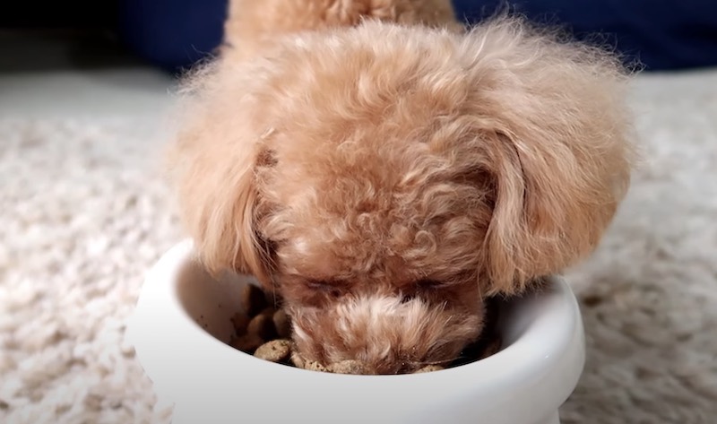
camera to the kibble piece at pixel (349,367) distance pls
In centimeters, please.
35.4
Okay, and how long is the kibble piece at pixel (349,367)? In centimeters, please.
1.3
